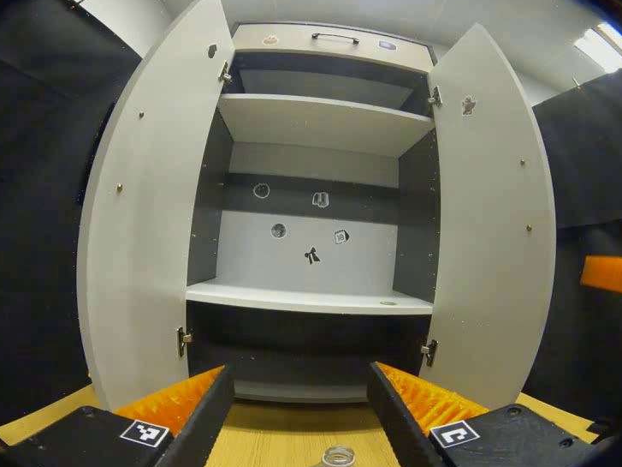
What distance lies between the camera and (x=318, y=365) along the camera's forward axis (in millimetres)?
551

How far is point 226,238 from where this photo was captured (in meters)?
0.671

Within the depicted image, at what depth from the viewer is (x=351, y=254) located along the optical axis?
69.9 cm

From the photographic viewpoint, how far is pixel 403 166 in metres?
0.689

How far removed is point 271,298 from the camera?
17.56 inches

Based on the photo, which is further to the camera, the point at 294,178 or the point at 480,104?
the point at 294,178

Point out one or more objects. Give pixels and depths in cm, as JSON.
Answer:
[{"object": "cabinet shelves", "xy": [310, 301], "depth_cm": 45.3}]

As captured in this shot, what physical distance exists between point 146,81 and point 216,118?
0.309 metres

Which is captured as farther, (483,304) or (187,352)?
(187,352)

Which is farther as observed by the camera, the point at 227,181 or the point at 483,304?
the point at 227,181

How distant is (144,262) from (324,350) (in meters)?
0.536

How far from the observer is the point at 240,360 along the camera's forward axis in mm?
531

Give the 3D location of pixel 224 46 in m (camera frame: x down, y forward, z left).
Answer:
(-0.434, 0.411, 0.170)

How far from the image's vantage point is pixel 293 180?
690 millimetres

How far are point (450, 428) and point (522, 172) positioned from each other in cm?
33.3

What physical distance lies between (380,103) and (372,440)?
941mm

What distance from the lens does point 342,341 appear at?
65.9cm

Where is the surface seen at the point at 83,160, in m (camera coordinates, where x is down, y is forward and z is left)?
(-0.262, 0.581, 0.678)
